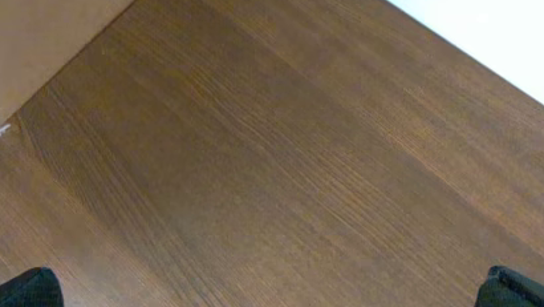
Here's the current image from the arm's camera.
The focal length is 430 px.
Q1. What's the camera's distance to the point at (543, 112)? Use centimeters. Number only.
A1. 48.4

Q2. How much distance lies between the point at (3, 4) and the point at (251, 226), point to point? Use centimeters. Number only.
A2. 33.1

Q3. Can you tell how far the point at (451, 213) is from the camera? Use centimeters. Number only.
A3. 45.9

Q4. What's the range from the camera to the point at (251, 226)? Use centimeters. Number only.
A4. 46.4

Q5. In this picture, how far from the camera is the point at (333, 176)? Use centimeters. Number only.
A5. 47.5

